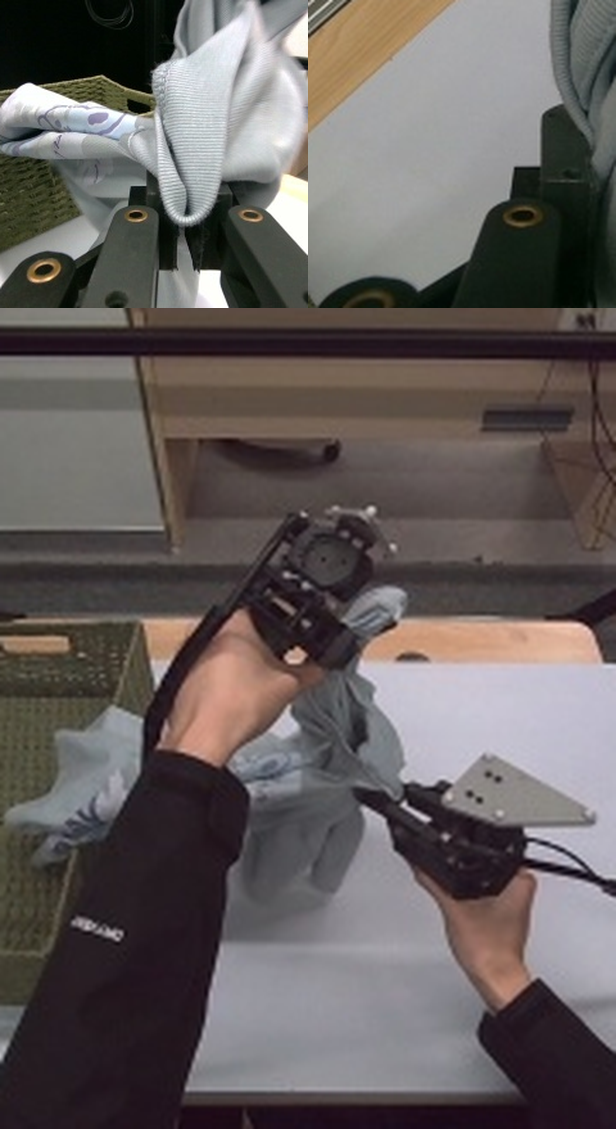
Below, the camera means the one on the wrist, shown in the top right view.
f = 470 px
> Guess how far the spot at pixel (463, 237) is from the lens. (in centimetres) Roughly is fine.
38 cm
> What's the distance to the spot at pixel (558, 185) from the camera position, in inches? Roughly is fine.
3 in
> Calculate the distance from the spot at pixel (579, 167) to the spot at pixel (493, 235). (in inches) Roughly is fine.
1 in
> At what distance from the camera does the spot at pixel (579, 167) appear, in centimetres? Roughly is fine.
8 cm
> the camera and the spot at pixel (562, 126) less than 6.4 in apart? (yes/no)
yes
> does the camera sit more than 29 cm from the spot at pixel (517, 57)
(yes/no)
yes
